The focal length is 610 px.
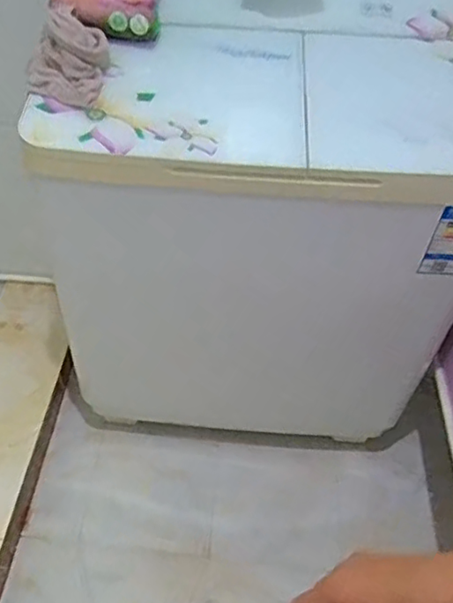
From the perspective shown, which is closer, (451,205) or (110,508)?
(451,205)

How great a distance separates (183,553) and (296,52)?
1.045 meters

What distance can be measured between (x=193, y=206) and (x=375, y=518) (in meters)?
0.913

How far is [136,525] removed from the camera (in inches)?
53.95

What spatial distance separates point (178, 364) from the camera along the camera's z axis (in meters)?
1.365

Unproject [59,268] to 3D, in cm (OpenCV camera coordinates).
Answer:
(-34.5, -6.6, 124.2)

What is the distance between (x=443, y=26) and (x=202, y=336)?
72.3 cm

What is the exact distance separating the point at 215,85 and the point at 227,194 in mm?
287

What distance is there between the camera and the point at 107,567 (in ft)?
4.234

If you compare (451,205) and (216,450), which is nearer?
(451,205)

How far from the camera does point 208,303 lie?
48.28 inches

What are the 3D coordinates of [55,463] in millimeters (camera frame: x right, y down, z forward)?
(-416, 395, 1432)

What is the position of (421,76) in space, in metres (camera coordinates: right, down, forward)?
(0.317, -0.367, 1.051)

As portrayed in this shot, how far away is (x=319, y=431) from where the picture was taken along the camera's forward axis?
1462mm

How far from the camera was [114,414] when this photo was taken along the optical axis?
1.468 metres

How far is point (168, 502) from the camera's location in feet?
4.647

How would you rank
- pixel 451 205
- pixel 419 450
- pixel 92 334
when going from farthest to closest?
1. pixel 419 450
2. pixel 92 334
3. pixel 451 205

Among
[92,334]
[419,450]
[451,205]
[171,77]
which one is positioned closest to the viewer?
[451,205]

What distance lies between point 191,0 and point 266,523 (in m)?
1.104

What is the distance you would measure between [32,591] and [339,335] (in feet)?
2.743

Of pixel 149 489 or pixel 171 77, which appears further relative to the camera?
pixel 149 489

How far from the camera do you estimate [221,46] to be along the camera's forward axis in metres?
1.108

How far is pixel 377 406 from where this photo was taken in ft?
4.549
